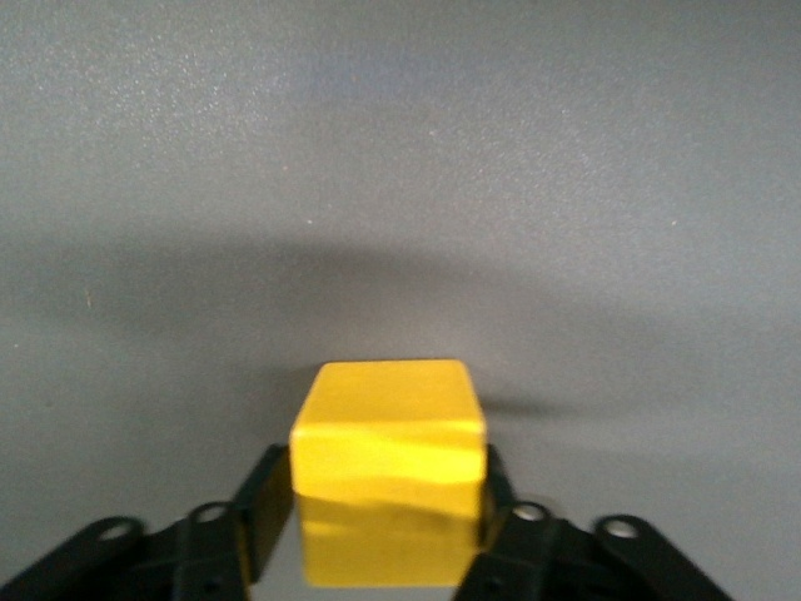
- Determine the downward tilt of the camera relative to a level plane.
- about 79°
